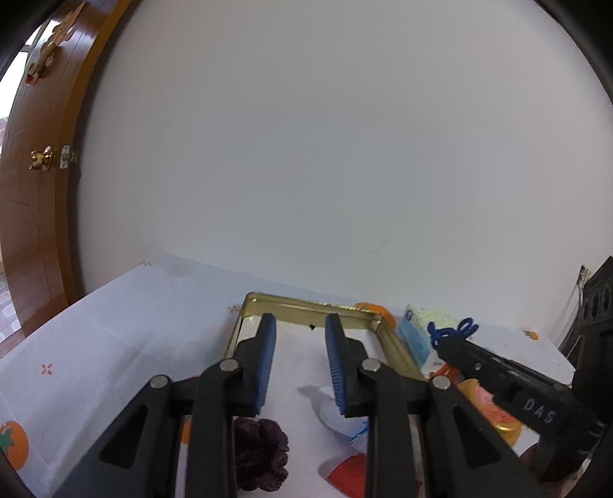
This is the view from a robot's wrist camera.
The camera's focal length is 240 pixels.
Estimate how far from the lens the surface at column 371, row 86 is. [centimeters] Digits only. 31.5
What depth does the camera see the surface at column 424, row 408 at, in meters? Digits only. 0.060
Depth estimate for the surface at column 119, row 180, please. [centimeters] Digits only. 40.3
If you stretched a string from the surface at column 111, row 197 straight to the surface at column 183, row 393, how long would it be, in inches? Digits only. 22.8
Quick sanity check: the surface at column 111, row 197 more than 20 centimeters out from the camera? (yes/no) Yes.
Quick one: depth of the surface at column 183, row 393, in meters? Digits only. 0.064
